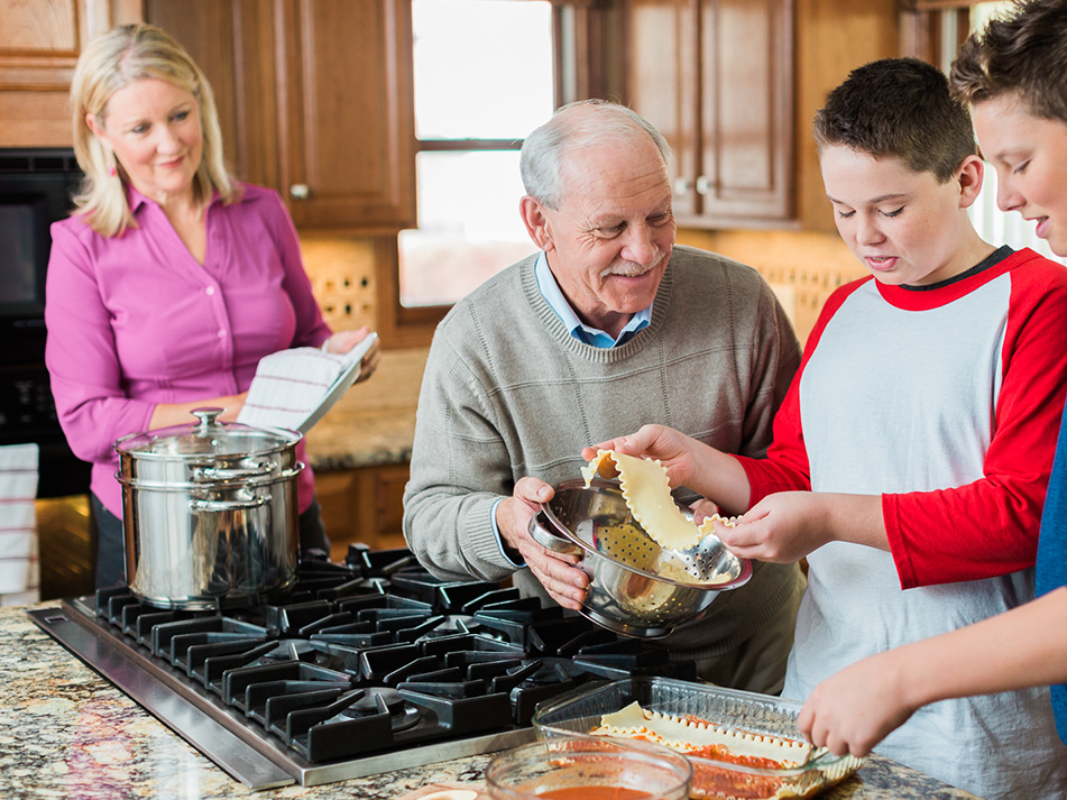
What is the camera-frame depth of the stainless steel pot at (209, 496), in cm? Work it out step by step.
Edges: (209, 407), (209, 610)
Physical size parallel to the image plane ≈ 26.0 cm
Apparent size = 610 - 407 = 203 px
Focal length ≈ 1300 px
Depth = focal length · physical size / apparent size = 1300 · 26.0 / 203 = 166.5 cm
